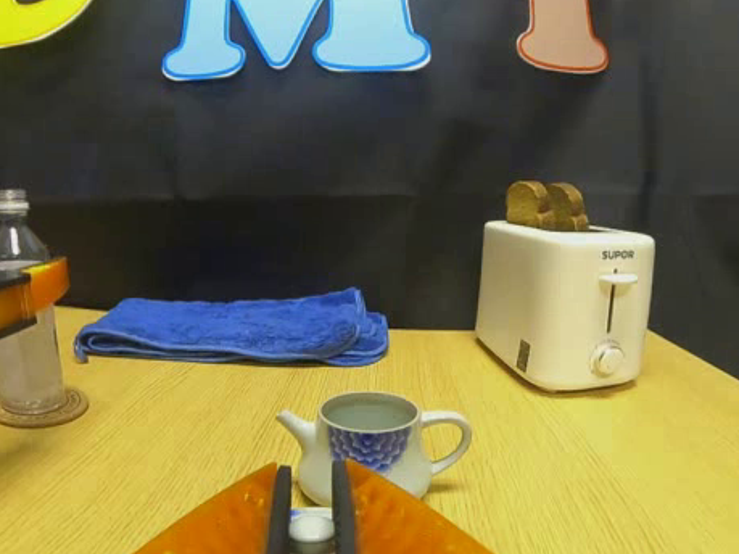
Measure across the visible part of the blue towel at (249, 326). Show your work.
Actual size ~ 35.6 cm
Edge pixels: (84, 326), (387, 326)
Size in the image = 387 - 84 = 303 px
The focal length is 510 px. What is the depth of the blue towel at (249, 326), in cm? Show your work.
Depth = focal length * actual size / size in the image = 510 * 35.6 / 303 = 59.9 cm
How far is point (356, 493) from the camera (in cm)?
12.1
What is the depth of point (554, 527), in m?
0.23
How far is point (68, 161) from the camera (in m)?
0.68
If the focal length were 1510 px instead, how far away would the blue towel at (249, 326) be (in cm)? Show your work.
Depth = focal length * actual size / size in the image = 1510 * 35.6 / 303 = 177.4 cm
